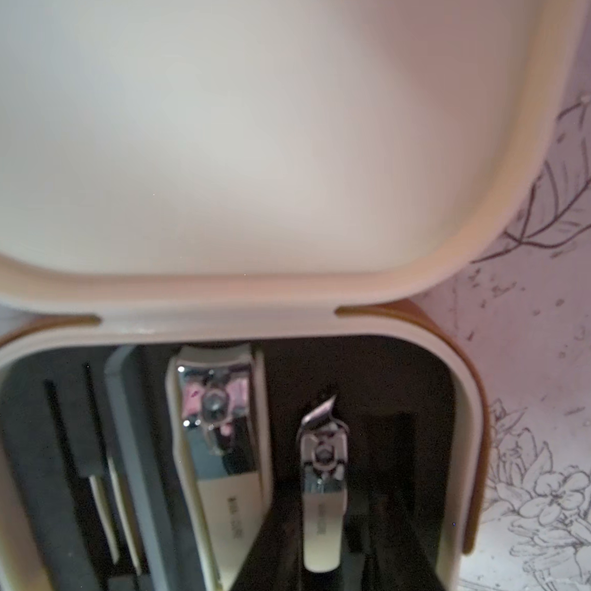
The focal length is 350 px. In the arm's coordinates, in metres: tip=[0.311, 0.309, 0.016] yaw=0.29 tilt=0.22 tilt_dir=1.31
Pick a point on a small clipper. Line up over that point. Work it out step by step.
Small clipper: at (323, 467)
Spot straight below the gripper: (338, 494)
Error right in the picture ≈ -0.004 m
Error up in the picture ≈ 0.017 m
Picture right, in the arm's axes = (cos(yaw), sin(yaw)) = (cos(0.29), sin(0.29)) = (0.958, 0.286)
Picture up, in the arm's axes = (-sin(yaw), cos(yaw)) = (-0.286, 0.958)
Move = error right · picture right + error up · picture up = -0.004 · (0.958, 0.286) + 0.017 · (-0.286, 0.958) = (-0.009, 0.015) m
Goal = tip + move = (0.311, 0.309) + (-0.009, 0.015) = (0.302, 0.324) m
Length of the move = √((-0.009)² + 0.015²) = 0.017 m
Lined up to begin with (within 0.02 m)? 0.017 < 0.02, so yes
